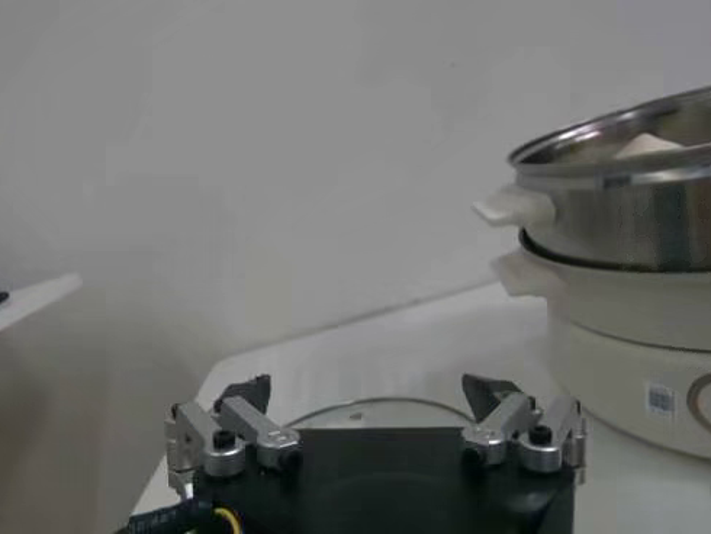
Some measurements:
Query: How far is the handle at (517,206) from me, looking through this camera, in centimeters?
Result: The camera is 36 centimeters from the handle at (517,206).
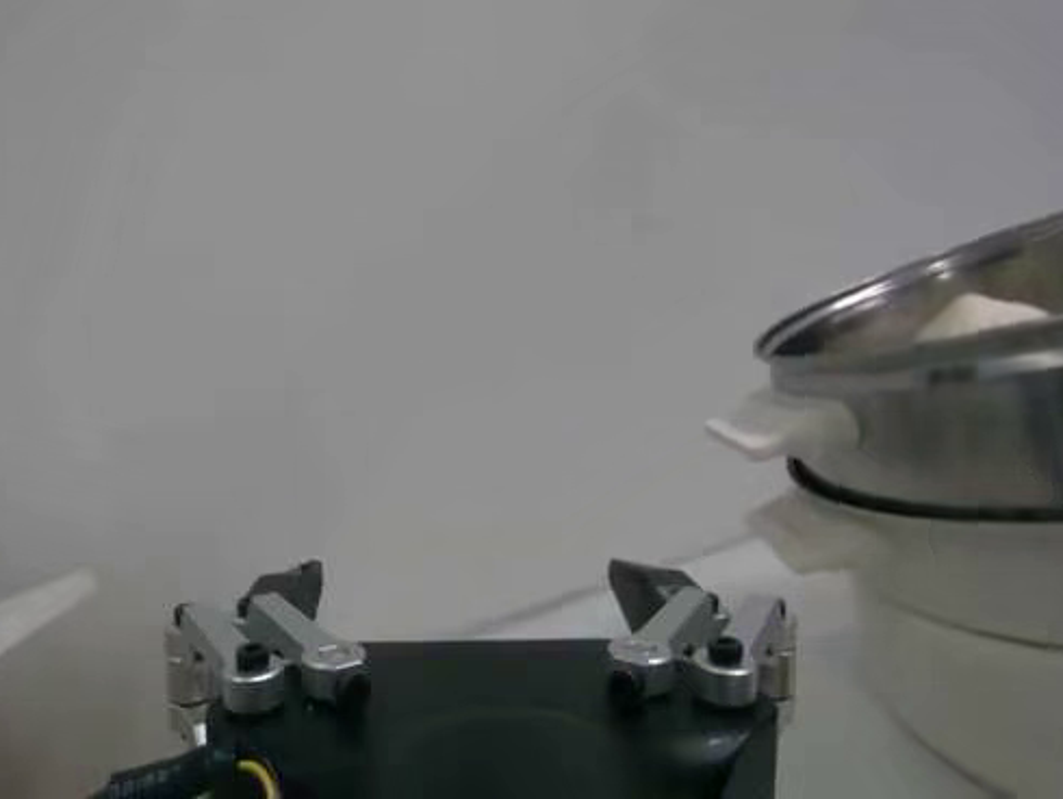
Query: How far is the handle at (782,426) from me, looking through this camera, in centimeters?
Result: The camera is 33 centimeters from the handle at (782,426).
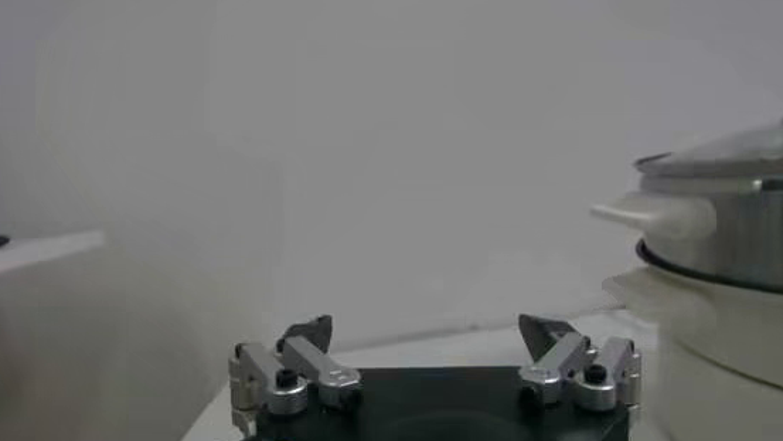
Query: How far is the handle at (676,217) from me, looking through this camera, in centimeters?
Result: The camera is 29 centimeters from the handle at (676,217).
